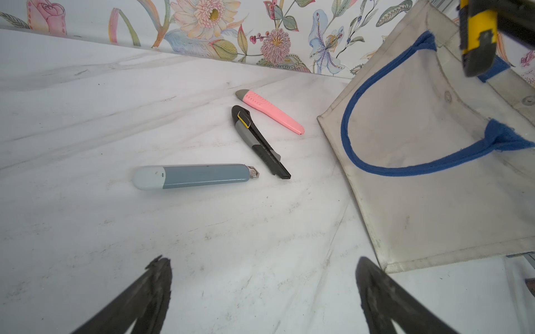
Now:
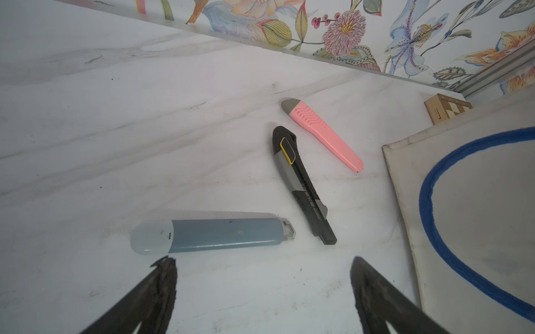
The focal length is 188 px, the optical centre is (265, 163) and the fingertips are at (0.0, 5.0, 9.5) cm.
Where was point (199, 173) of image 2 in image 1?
[178, 141]
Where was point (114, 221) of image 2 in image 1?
[116, 175]
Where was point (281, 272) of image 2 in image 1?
[252, 199]
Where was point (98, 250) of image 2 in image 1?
[106, 193]
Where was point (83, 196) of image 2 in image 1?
[89, 160]
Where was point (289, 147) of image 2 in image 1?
[244, 117]
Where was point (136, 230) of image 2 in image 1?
[135, 176]
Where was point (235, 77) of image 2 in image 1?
[196, 79]
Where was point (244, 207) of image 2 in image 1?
[217, 161]
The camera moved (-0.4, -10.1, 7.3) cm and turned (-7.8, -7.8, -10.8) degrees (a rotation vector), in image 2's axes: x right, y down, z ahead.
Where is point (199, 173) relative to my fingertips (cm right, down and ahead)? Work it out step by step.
Same point in image 1: (178, 141)
Lens distortion: small
With the camera's turn undone = (178, 141) rotated by (7.8, 7.8, 10.8) degrees = (213, 103)
Disparity in y = 103 − 173 = -70 px
Pixels from centre = 103 − 163 = -60 px
Depth = (focal length × move down − pixels from centre × move ahead) / disparity = (188 × (-10.1) − (-60) × 7.3) / (-70) = (-1898.8 − (-438)) / (-70) = -1460.8 / (-70) = 20.9 cm
Right of the camera = (x − centre x) × depth / focal length = (199 − 265) × 20.9 / 188 = -7.3 cm
Down from the camera = (y − centre y) × depth / focal length = (173 − 163) × 20.9 / 188 = 1.1 cm
Offset = (right, down, depth) − fingertips = (-7.3, 1.1, 20.9) − (0.0, 5.0, 9.5) = (-7.3, -3.9, 11.4) cm
Between the fingers? no
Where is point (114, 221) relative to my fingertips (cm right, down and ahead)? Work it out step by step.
Same point in image 1: (116, 175)
Lens distortion: small
With the camera's turn undone = (116, 175) rotated by (7.8, 7.8, 10.8) degrees = (155, 126)
Disparity in y = 126 − 221 = -95 px
Pixels from centre = 126 − 163 = -37 px
Depth = (focal length × move down − pixels from centre × move ahead) / disparity = (188 × (-10.1) − (-37) × 7.3) / (-95) = (-1898.8 − (-270.1)) / (-95) = -1628.7 / (-95) = 17.1 cm
Right of the camera ≈ -13.7 cm
Down from the camera ≈ 5.1 cm
Offset = (right, down, depth) − fingertips = (-13.7, 5.1, 17.1) − (0.0, 5.0, 9.5) = (-13.7, 0.1, 7.6) cm
Between the fingers? no
